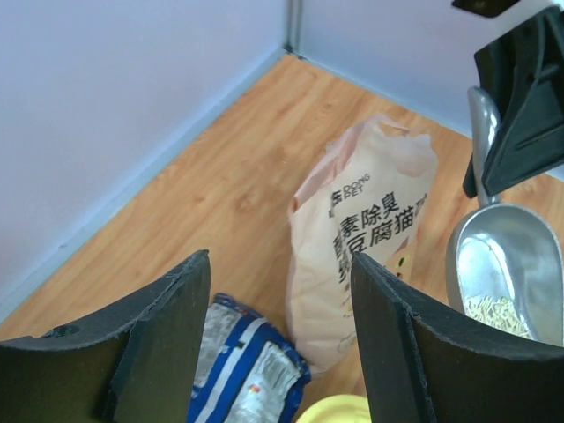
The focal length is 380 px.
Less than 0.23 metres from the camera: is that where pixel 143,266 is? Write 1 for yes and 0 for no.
0
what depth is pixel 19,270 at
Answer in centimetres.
Pixel 19,270 is at a depth of 53.1 centimetres.
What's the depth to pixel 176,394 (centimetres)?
The distance between the lens and pixel 176,394 is 10.3 centimetres.
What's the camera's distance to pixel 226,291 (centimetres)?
The depth of pixel 226,291 is 54.0 centimetres.
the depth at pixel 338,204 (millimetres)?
Seen from the camera, pixel 338,204 lies at a depth of 345 millimetres.
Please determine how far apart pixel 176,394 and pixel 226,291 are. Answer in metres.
From pixel 176,394 to pixel 226,291 it is 0.445 metres.
